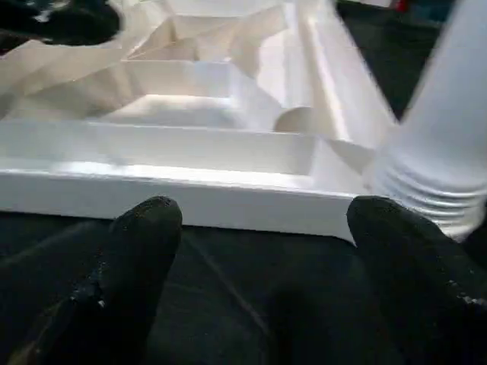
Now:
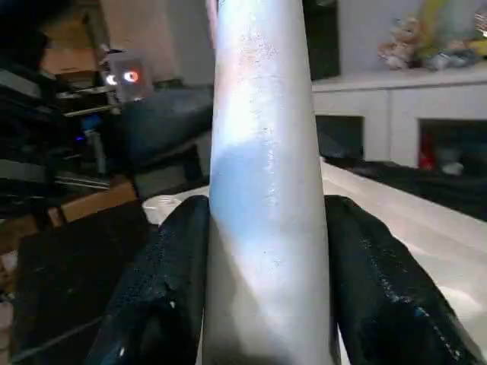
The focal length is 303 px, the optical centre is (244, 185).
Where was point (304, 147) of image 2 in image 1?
moved
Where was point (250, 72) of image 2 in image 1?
out of view
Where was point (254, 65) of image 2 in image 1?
out of view
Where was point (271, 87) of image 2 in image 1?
out of view
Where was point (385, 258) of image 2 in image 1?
on the gripper
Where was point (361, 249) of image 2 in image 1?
on the gripper
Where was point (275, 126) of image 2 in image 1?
out of view
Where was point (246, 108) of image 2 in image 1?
out of view
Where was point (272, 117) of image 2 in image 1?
out of view
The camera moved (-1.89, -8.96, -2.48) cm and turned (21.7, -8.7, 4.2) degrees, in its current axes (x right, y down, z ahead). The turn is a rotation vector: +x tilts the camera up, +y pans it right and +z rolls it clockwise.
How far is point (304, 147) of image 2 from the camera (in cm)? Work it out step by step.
Same point in image 1: it moved, so can't triangulate
Depth by eye: about 9.2 cm
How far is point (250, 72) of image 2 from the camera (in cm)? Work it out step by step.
Same point in image 1: out of view, so can't triangulate
Depth by eye: about 9.9 cm
